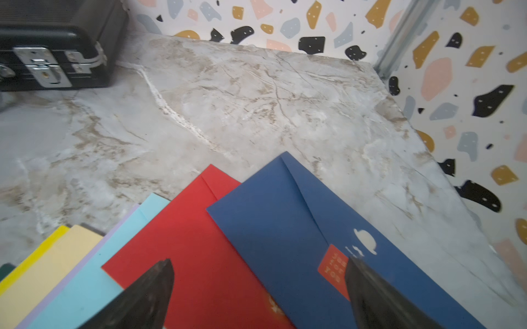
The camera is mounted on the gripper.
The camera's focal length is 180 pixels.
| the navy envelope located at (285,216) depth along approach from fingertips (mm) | 70 |
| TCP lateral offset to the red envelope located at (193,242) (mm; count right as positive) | -54 |
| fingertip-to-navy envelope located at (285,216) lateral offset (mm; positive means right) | +22 |
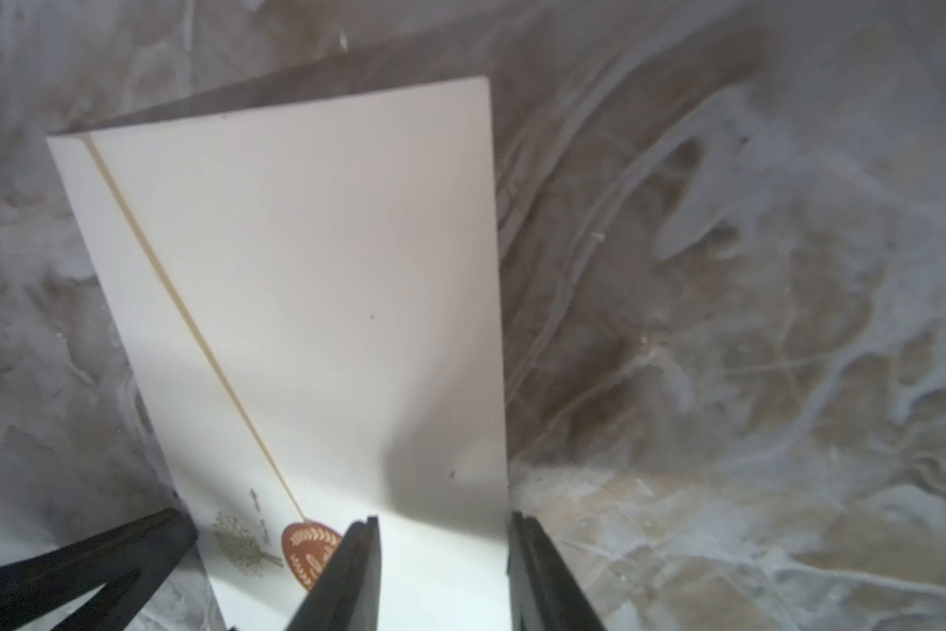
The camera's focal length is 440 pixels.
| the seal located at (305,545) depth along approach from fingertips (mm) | 22 |
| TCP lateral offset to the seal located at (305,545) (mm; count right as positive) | -42 |
